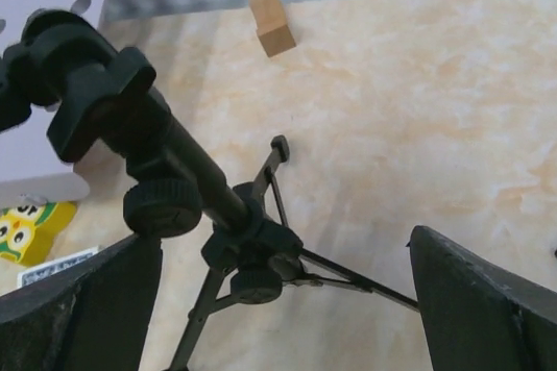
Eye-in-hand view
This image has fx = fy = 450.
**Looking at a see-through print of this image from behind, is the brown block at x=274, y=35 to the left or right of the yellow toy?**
Left

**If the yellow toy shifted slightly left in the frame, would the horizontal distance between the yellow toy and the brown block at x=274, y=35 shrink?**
No

